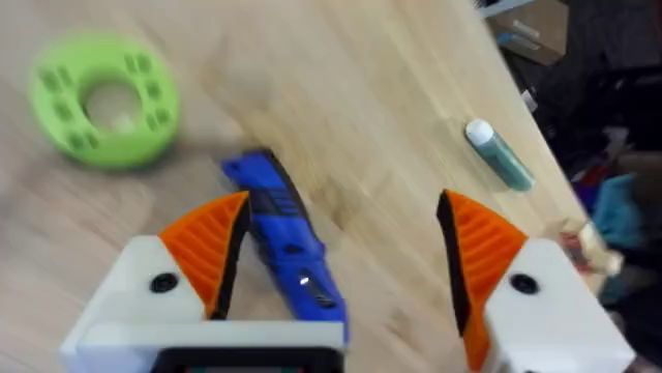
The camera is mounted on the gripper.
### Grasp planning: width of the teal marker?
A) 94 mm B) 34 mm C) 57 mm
B

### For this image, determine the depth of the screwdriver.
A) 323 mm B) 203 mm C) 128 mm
A

